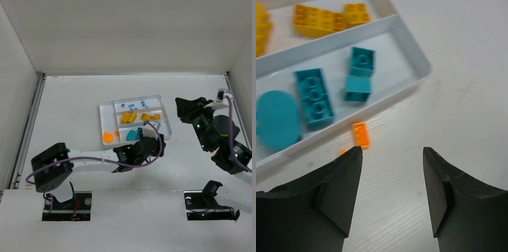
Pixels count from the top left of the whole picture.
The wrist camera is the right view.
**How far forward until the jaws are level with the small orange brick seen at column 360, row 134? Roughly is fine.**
77 millimeters

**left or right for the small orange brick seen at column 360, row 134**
Left

